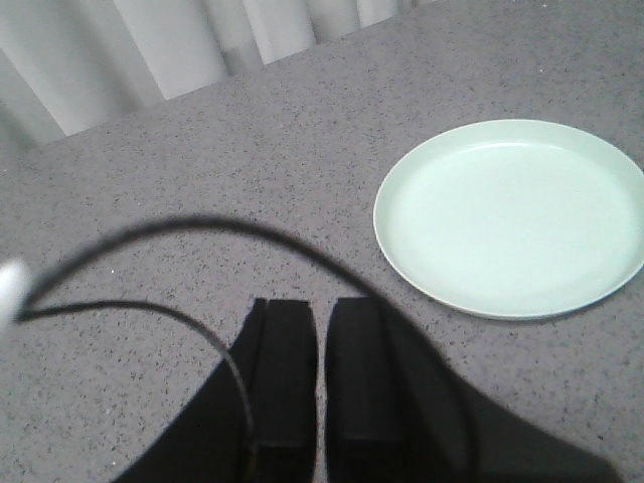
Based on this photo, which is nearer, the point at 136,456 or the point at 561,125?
the point at 136,456

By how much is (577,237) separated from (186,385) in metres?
0.28

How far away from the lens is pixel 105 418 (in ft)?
1.10

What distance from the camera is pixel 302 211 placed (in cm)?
42.1

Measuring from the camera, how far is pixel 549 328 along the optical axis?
0.979ft

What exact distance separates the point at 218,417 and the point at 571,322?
281 mm

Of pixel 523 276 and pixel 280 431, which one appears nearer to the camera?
pixel 280 431

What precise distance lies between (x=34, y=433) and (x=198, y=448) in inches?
13.73

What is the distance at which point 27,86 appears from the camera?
59.4 centimetres

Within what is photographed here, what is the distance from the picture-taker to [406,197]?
1.285ft

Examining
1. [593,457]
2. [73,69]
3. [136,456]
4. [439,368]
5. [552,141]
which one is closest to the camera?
[593,457]

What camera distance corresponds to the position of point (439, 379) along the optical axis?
0.267 feet

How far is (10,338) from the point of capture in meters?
0.41

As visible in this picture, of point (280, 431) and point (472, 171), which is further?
point (472, 171)

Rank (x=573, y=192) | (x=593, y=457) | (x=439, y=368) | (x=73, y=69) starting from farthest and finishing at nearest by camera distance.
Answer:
1. (x=73, y=69)
2. (x=573, y=192)
3. (x=439, y=368)
4. (x=593, y=457)

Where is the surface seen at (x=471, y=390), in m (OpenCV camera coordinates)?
(0.024, 0.027, 0.079)

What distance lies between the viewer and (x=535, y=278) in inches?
12.66

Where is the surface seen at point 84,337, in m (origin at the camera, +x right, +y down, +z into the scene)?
(-0.186, 0.092, 0.387)

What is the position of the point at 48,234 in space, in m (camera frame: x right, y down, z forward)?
(-0.268, 0.015, 0.487)

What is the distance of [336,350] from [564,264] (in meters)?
0.27

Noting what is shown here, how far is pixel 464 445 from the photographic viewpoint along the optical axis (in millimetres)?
67

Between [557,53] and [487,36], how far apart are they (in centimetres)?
7.9

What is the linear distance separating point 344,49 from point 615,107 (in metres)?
0.30
